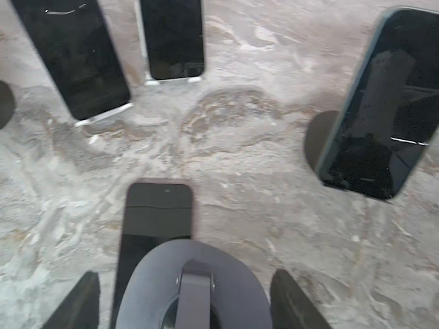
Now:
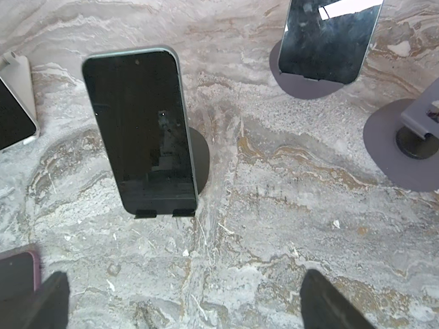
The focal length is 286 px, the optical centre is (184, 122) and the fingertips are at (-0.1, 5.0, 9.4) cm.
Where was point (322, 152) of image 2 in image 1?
out of view
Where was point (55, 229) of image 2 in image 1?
[211, 173]
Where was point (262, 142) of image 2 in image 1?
out of view
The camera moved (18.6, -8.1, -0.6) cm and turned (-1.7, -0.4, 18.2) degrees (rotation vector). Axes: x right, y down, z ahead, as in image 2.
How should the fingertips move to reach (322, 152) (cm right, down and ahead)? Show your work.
Same point in image 1: out of view, so can't triangulate
Depth by eye ≈ 28.6 cm
Right of the camera ≈ 14.0 cm
Down from the camera ≈ 2.8 cm
Offset = (right, down, depth) - fingertips = (14.0, 2.8, 28.6) - (-0.1, 5.0, 9.4) = (14.1, -2.2, 19.2) cm
Between the fingers? no
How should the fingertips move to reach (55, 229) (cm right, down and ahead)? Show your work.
Same point in image 1: (211, 173)
Lens distortion: small
Corrected for the turn = (211, 173) rotated by (1.7, 0.4, -18.2) degrees = (226, 153)
Disparity in x = 226 - 55 = 171 px
Pixels from centre = 226 - 184 = 42 px
Depth = (focal length × move right - pixels from centre × move ahead) / disparity = (286 × 18.6 - 42 × (-0.6)) / 171 = (5319.6 - (-25.2)) / 171 = 5344.8 / 171 = 31.3 cm
Right of the camera ≈ -14.0 cm
Down from the camera ≈ 10.9 cm
Offset = (right, down, depth) - fingertips = (-14.0, 10.9, 31.3) - (-0.1, 5.0, 9.4) = (-13.9, 5.9, 21.9) cm
Between the fingers? no
